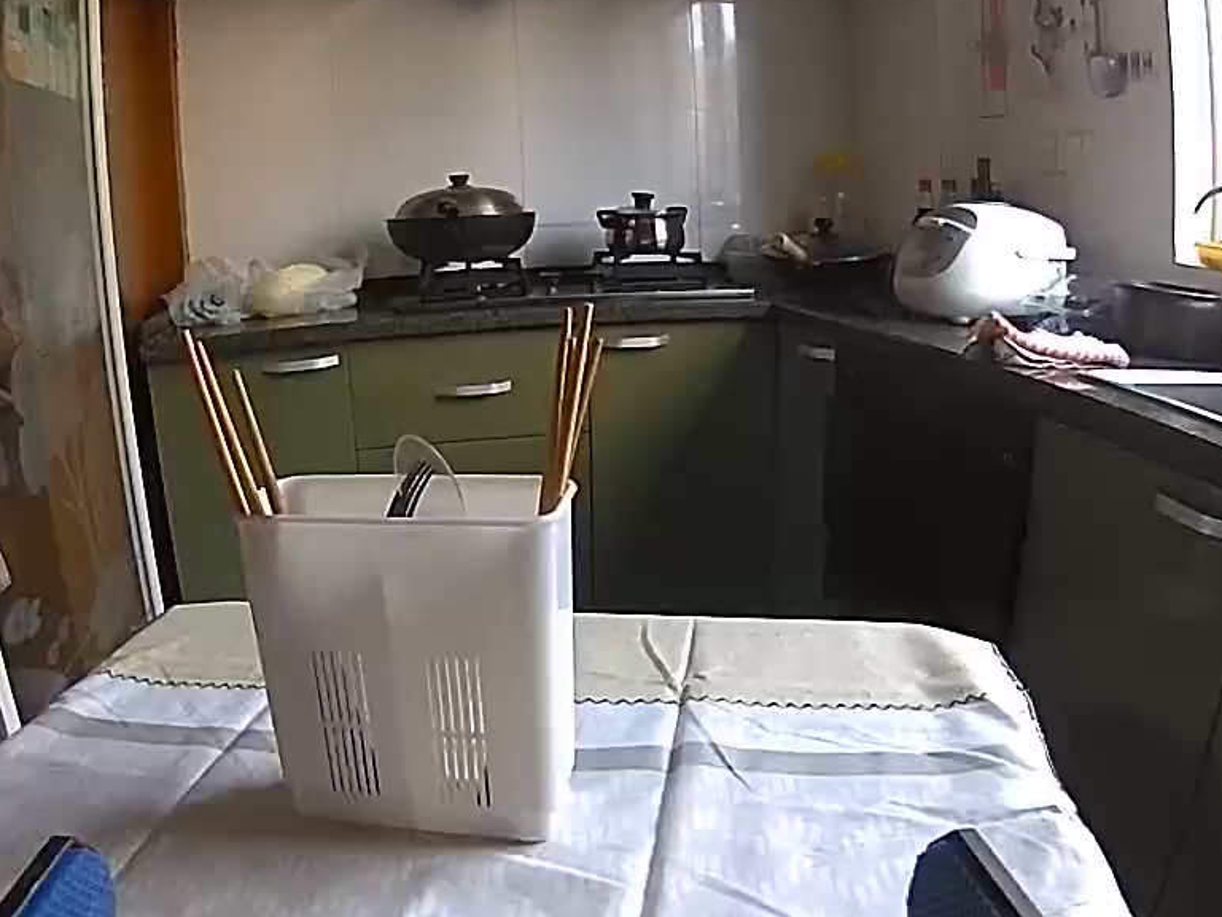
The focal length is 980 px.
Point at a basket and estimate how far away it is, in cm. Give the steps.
Pixel: (414, 647)
Edge pixels: (261, 658), (573, 658)
Apparent span = 573 − 261 = 312 px
Real span ≈ 14.1 cm
Distance from the camera = focal length × real span ÷ apparent span = 980 × 14.1 ÷ 312 = 44.3 cm
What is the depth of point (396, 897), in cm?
41.1
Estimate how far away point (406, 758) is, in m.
0.439
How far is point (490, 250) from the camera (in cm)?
200.3
